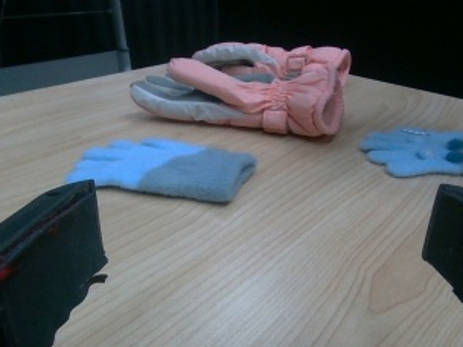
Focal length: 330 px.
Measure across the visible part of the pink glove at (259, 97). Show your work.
True size ≈ 20.3 cm
Edge pixels: (131, 92), (341, 101)
Size in the image = √((341 - 131)² + (101 - 92)²) = 210 px
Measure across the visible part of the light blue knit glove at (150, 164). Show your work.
True size ≈ 13.2 cm
Edge pixels: (84, 156), (247, 178)
Size in the image = √((247 - 84)² + (178 - 156)²) = 164 px
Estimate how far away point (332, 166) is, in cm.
26.6
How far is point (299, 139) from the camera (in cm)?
30.7
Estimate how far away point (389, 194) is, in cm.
23.3
